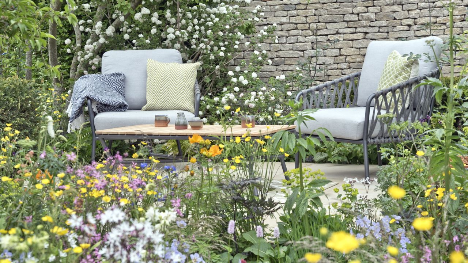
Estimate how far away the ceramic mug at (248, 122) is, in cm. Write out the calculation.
Edges: (241, 121), (255, 121)
Actual size ≈ 9.9 cm
Size in pixels = 255 − 241 = 14 px
Focal length ≈ 480 px
Distance from the camera = focal length × actual size ÷ size in pixels = 480 × 9.9 ÷ 14 = 339.4 cm
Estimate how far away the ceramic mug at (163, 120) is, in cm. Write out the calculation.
Edges: (154, 120), (170, 120)
Actual size ≈ 11.5 cm
Size in pixels = 170 − 154 = 16 px
Distance from the camera = focal length × actual size ÷ size in pixels = 480 × 11.5 ÷ 16 = 345.0 cm
